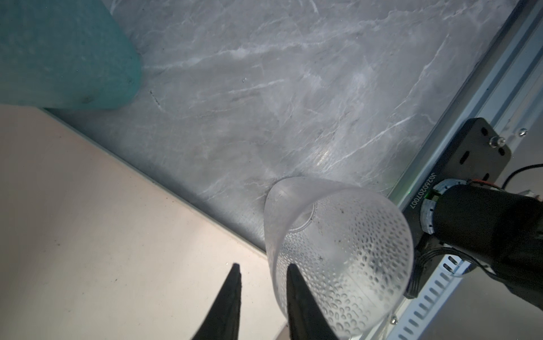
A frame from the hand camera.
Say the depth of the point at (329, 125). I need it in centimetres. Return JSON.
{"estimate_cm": 18.9}
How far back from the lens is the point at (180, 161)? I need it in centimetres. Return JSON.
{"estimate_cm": 17.1}
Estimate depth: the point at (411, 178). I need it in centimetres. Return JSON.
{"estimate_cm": 20.8}
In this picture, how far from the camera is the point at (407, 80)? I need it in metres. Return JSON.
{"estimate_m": 0.197}
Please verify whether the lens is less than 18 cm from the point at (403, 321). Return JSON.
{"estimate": false}
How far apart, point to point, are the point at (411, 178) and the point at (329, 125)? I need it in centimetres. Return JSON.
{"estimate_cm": 11.0}
